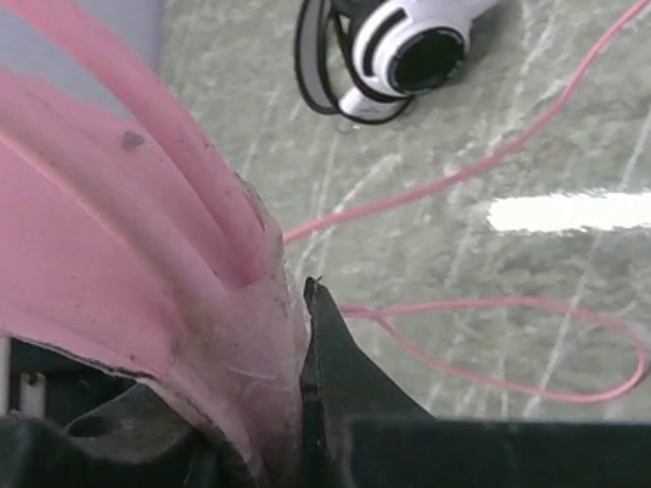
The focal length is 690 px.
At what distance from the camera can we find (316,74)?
69.8cm

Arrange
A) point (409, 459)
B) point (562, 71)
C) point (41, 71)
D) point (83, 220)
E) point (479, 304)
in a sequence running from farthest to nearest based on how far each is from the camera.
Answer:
point (41, 71) > point (479, 304) > point (562, 71) > point (83, 220) > point (409, 459)

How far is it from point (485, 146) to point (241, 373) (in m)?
0.49

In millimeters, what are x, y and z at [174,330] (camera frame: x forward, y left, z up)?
(85, 19, -11)

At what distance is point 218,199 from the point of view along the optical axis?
3.67 inches

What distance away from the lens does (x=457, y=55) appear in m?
0.54

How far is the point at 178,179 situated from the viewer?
9.1cm

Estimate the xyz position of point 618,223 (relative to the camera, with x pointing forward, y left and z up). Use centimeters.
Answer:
(46.8, -19.7, 1.4)

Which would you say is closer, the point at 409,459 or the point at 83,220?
the point at 409,459

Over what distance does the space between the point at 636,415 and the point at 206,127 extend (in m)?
0.60

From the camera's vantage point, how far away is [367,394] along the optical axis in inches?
3.37

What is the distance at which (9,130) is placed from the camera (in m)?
0.08

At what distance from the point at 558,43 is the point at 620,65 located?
0.05m

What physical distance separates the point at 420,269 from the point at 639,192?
0.19m

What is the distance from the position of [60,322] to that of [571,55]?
49.3 centimetres

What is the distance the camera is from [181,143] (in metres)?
0.09

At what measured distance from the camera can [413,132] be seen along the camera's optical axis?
0.61 metres

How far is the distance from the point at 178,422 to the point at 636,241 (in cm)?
44.3

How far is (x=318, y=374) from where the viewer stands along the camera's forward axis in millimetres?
92

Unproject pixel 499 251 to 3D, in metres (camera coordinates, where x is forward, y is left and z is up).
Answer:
(0.537, -0.134, -0.006)

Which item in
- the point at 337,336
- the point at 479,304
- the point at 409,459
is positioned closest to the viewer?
the point at 409,459

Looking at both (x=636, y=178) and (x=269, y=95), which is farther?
(x=269, y=95)

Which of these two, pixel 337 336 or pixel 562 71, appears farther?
pixel 562 71
